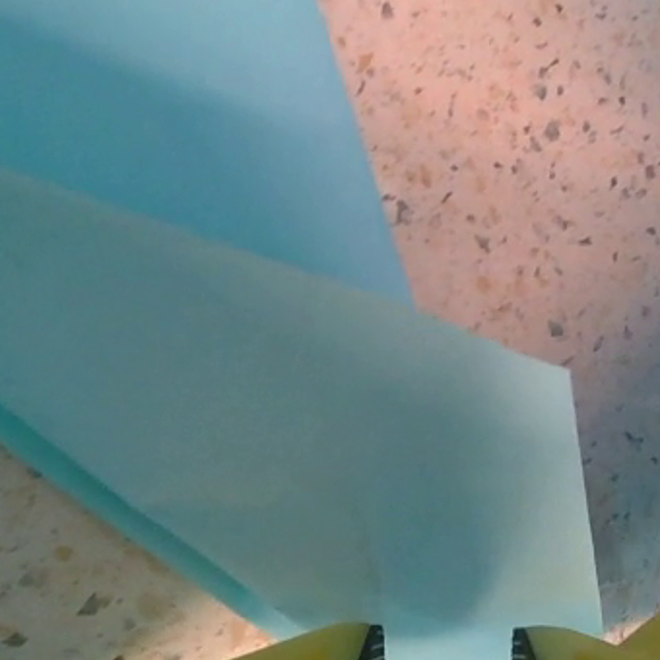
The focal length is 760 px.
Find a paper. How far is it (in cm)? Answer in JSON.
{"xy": [329, 453], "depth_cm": 11.0}
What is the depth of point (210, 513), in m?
0.100
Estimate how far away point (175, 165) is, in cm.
9.2
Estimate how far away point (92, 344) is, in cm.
8.8
